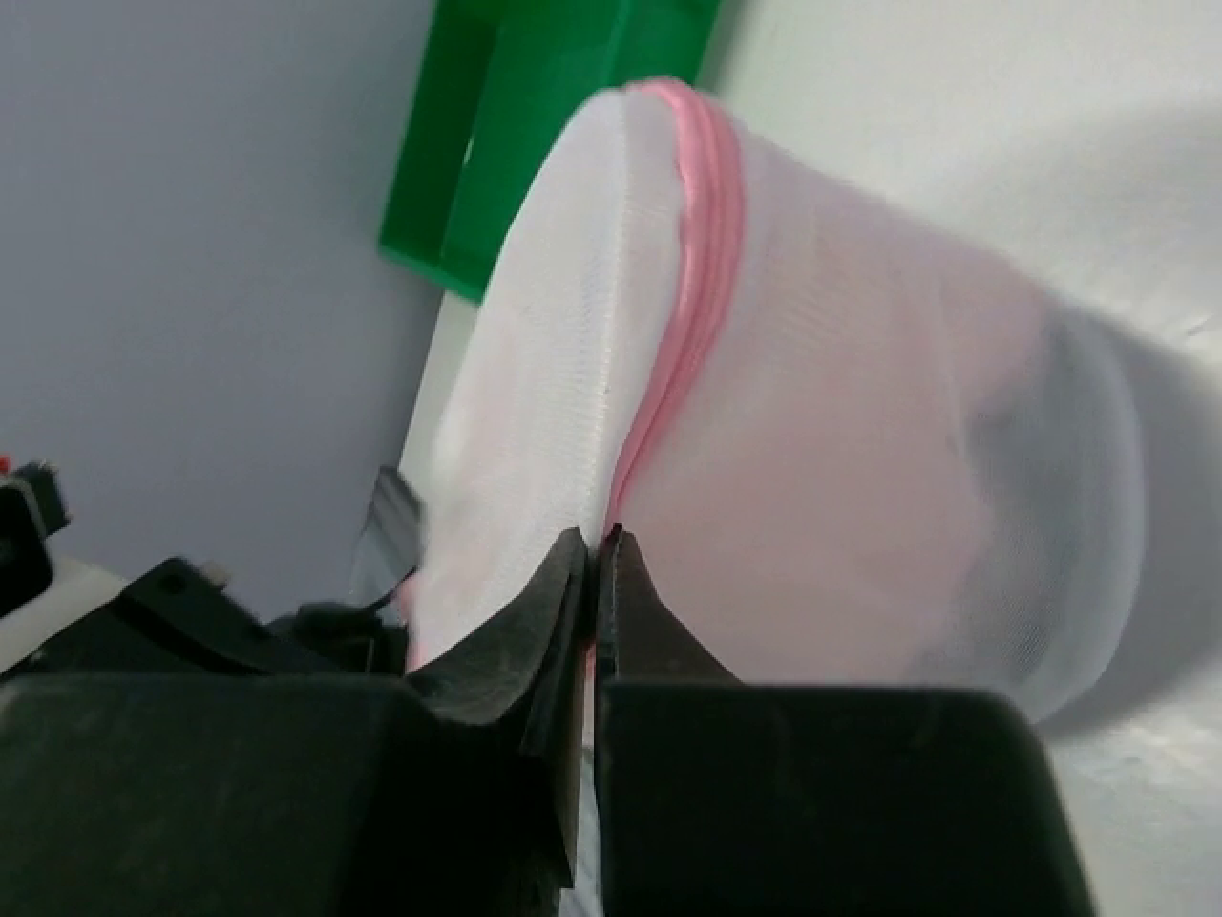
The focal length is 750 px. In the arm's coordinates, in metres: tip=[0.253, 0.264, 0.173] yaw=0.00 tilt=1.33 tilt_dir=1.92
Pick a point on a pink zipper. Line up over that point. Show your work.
Pink zipper: pixel (711, 161)
Where the gripper would land: (699, 558)
Gap right in the image ~ 0.026 m
Gap up in the image ~ 0.078 m
Image right, in the arm's axes = (cos(yaw), sin(yaw)) = (cos(0.00), sin(0.00)) = (1.000, 0.000)
Image up, in the arm's axes = (-sin(yaw), cos(yaw)) = (0.000, 1.000)
Move = gap right * image right + gap up * image up = 0.026 * (1.000, 0.000) + 0.078 * (0.000, 1.000) = (0.026, 0.078) m
New position = tip + move = (0.253, 0.264) + (0.026, 0.078) = (0.279, 0.342) m
Length of the move = sqrt(0.026**2 + 0.078**2) = 0.082 m
Lined up already (within 0.02 m)? 0.082 >= 0.02, so no
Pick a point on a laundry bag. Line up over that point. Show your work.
Laundry bag: pixel (860, 440)
Where the gripper would land: (699, 558)
Gap right in the image ~ 0.017 m
Gap up in the image ~ 0.029 m
Image right, in the arm's axes = (cos(yaw), sin(yaw)) = (cos(0.00), sin(0.00)) = (1.000, 0.000)
Image up, in the arm's axes = (-sin(yaw), cos(yaw)) = (0.000, 1.000)
Move = gap right * image right + gap up * image up = 0.017 * (1.000, 0.000) + 0.029 * (0.000, 1.000) = (0.017, 0.029) m
New position = tip + move = (0.253, 0.264) + (0.017, 0.029) = (0.270, 0.293) m
Length of the move = sqrt(0.017**2 + 0.029**2) = 0.034 m
Lined up already (within 0.02 m)? 0.034 >= 0.02, so no
